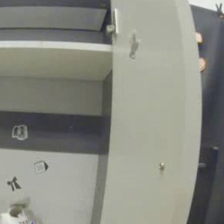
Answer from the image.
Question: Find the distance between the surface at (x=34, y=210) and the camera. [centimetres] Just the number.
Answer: 63.5

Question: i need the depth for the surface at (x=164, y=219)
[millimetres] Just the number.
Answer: 188

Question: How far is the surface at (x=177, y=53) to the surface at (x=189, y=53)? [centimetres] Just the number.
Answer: 1.2

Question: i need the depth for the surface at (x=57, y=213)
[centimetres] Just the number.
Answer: 64.7

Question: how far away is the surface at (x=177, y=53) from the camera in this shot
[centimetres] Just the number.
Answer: 20.5

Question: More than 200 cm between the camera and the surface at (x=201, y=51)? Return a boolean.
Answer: False

